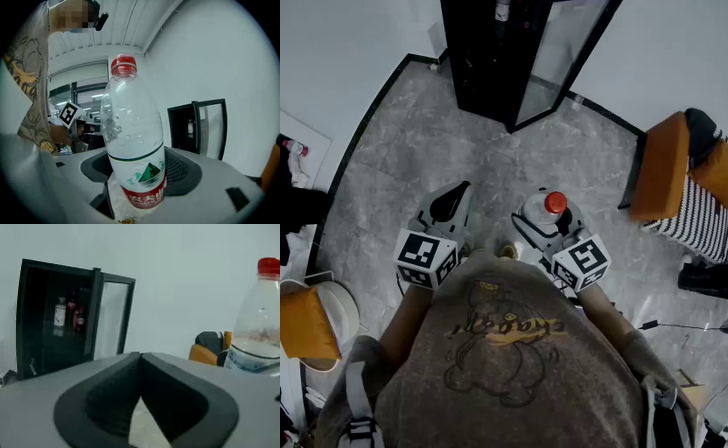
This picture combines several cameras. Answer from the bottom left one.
1. Estimate the distance between the camera and pixel (90, 313).
The depth is 661 mm.
2. Estimate the distance between the camera and the bottles at pixel (62, 315).
The depth is 858 mm.
3. Estimate the distance between the camera and pixel (178, 247).
The depth is 1002 mm.
